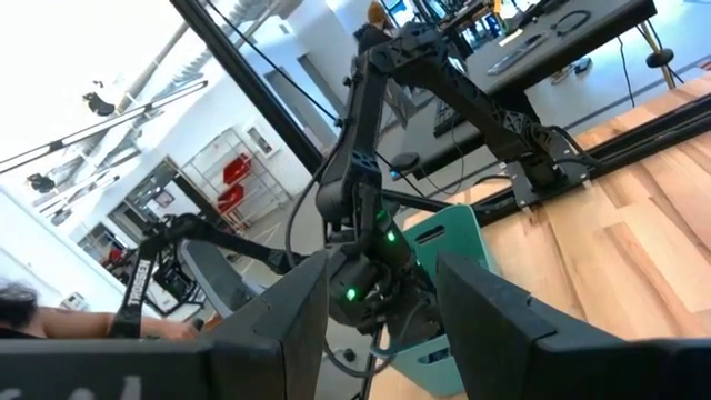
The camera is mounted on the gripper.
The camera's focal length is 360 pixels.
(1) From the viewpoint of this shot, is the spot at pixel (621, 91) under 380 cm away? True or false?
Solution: true
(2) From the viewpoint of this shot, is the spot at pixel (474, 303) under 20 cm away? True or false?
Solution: true
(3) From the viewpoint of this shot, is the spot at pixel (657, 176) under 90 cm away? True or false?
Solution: true
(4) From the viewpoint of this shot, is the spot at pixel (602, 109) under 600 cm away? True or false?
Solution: true
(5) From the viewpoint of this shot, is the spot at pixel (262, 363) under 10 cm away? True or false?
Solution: true
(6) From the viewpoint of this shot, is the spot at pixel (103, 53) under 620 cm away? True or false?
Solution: true
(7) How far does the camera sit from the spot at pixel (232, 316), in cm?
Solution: 6.6 cm
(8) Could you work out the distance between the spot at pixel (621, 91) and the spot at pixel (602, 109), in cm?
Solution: 20.6 cm
